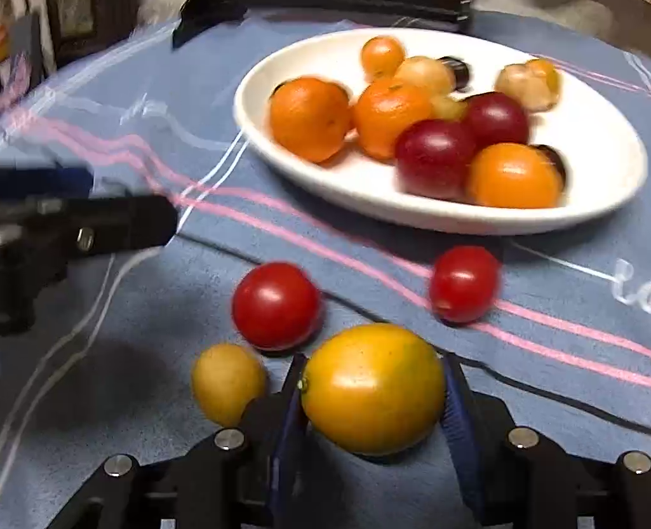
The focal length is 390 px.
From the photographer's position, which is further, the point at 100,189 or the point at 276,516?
the point at 100,189

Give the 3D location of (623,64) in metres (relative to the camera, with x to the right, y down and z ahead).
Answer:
(0.347, -0.247, 0.321)

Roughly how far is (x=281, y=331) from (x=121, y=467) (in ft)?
0.237

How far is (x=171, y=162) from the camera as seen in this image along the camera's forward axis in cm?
22.9

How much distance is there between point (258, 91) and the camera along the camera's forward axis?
0.228 meters

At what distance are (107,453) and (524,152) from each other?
0.203 meters

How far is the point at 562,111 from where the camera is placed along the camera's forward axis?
0.234 m

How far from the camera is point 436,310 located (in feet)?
0.465

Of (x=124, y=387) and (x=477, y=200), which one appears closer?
(x=124, y=387)

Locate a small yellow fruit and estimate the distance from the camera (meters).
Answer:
(227, 385), 0.110 meters

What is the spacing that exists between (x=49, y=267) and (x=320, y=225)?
0.122 metres

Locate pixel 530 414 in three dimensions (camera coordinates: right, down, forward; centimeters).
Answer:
(6.9, 5.2, 11.4)

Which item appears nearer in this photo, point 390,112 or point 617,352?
point 617,352

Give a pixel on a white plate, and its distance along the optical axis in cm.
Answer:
[605, 157], 18.8 cm

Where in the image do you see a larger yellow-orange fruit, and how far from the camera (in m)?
[373,389], 0.093 m

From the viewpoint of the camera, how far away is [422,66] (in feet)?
0.739

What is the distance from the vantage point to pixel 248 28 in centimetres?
41.7

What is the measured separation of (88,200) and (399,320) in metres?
0.116

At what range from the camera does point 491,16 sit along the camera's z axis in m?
0.430

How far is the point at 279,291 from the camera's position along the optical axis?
0.131 metres
